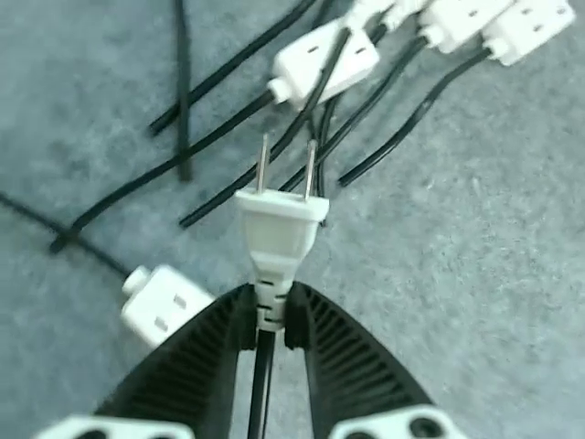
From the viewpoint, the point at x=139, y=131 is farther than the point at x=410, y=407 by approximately 0.125 m.
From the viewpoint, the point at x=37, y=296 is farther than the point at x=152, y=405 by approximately 0.107 m.
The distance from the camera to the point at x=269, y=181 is 0.214 m.
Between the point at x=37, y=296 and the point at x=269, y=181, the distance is 0.120 m.
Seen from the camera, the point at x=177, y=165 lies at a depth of 0.204 m.
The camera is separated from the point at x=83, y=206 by 0.196 m.
